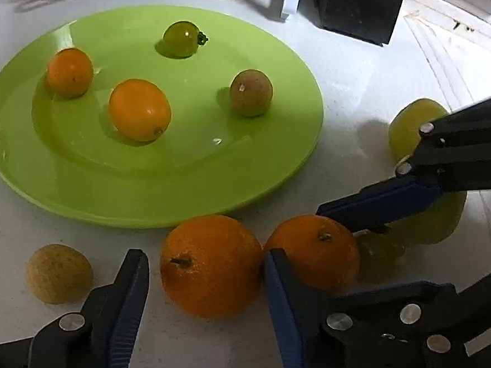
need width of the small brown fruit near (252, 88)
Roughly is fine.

Roughly 3 cm

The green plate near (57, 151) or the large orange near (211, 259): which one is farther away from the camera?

The green plate

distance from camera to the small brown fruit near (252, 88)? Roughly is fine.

Roughly 20 cm

